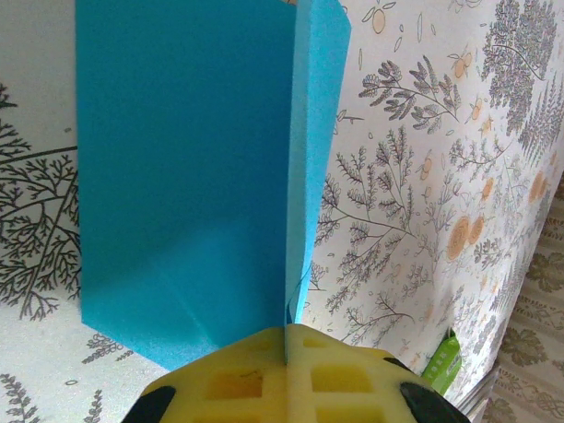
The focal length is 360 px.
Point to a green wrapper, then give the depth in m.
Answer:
[441,358], 0.341 m

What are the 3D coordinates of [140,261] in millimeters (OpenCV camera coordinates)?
(-42, 15, 105)

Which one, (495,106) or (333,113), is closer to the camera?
(333,113)

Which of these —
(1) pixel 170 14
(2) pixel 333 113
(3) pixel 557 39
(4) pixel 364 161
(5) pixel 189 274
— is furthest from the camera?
(3) pixel 557 39

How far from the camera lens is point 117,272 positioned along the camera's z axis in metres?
0.102

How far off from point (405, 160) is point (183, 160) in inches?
5.45

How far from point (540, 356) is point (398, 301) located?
520 millimetres

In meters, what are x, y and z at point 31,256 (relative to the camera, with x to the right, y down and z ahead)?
(-0.063, 0.011, 0.089)

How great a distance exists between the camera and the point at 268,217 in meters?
0.128

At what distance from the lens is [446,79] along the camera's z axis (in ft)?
0.679

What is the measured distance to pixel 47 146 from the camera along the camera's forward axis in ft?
0.278

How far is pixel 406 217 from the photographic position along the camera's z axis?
0.730ft

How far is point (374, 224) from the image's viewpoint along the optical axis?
19.9 cm

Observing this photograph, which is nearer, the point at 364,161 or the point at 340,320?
the point at 364,161

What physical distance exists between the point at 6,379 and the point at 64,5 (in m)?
0.094

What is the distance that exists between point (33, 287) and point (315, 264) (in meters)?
0.114

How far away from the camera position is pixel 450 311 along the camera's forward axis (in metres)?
0.341

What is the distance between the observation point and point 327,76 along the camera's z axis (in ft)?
0.449
